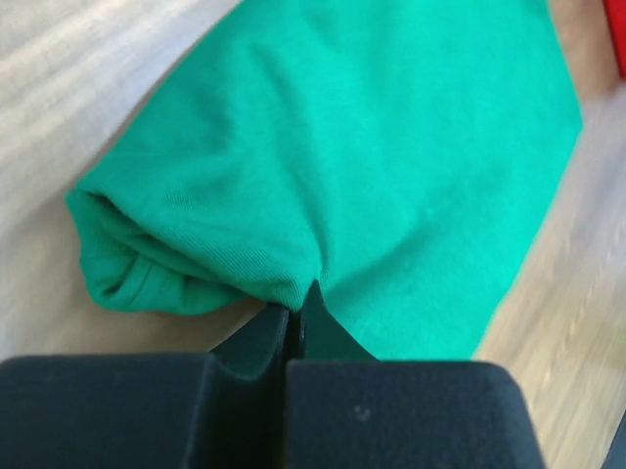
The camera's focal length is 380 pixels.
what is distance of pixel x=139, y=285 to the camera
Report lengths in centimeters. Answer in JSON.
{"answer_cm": 11.8}
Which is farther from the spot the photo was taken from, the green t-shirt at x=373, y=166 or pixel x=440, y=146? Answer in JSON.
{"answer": "pixel x=440, y=146"}
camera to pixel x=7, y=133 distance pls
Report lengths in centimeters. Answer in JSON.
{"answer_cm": 10.8}
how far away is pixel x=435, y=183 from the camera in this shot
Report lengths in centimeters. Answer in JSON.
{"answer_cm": 20.1}
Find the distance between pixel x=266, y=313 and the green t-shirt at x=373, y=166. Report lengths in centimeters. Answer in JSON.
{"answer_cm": 9.4}
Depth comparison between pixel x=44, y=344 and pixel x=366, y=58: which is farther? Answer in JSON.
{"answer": "pixel x=366, y=58"}
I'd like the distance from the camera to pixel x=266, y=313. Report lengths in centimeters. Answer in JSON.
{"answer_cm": 10.8}
